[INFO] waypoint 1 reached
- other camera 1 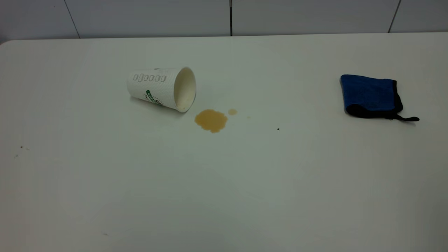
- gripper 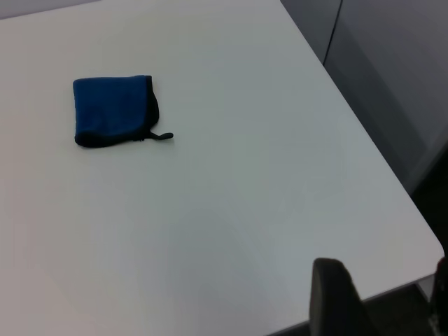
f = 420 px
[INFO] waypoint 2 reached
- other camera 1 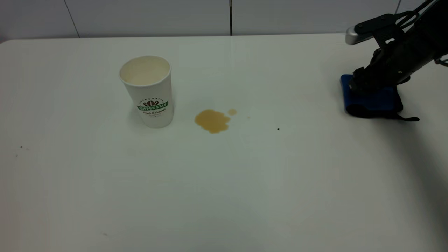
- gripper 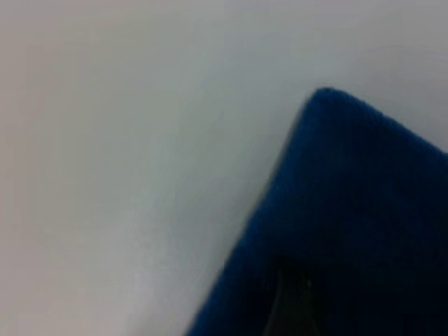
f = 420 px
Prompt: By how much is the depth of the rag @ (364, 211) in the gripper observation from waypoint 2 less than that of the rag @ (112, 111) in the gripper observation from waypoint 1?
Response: 455 mm.

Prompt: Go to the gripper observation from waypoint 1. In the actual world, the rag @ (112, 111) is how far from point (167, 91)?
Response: 88 mm.

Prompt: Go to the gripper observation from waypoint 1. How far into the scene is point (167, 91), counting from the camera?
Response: 629 mm.

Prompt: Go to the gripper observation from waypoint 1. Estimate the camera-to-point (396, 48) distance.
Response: 699 mm.

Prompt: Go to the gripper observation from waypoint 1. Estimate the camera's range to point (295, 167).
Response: 561 mm.

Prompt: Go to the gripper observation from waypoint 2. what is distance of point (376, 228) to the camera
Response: 134 mm.

